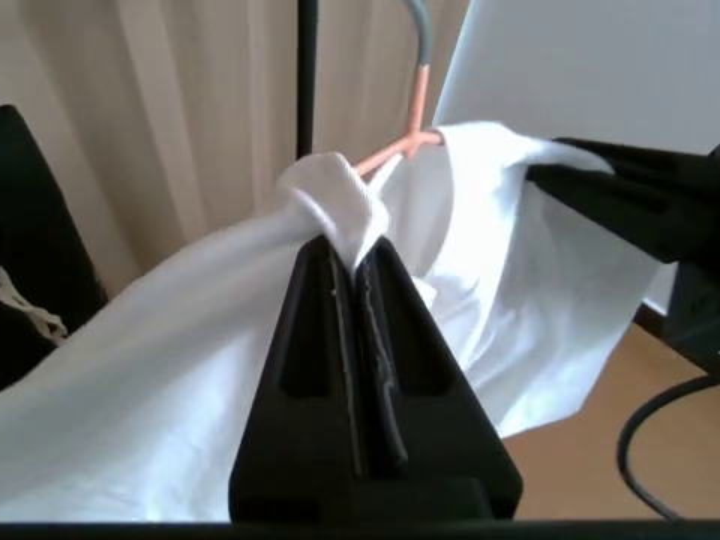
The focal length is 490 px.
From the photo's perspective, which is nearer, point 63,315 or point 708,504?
point 63,315

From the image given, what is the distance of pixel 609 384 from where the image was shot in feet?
4.864

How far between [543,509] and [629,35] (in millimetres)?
1192

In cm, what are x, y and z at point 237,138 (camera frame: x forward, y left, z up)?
(100.9, 25.9, 27.8)

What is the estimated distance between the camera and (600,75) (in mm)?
1382

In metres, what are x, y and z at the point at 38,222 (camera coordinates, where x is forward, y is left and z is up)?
(0.406, 0.287, 0.042)

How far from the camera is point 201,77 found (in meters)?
0.830

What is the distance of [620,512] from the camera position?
125.6cm

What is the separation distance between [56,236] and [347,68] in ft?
2.673

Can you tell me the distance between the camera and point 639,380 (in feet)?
4.941

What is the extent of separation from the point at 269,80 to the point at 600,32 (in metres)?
0.911

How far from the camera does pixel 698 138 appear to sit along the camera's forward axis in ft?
4.220

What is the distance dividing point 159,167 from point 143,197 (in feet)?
0.250

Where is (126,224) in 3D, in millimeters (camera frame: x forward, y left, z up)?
(971, 486, 96)

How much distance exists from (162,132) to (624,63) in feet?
3.828

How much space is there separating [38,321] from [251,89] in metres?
0.642

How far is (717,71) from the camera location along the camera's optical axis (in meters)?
1.184

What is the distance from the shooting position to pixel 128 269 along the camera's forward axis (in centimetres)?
106.8

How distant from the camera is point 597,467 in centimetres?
133.9
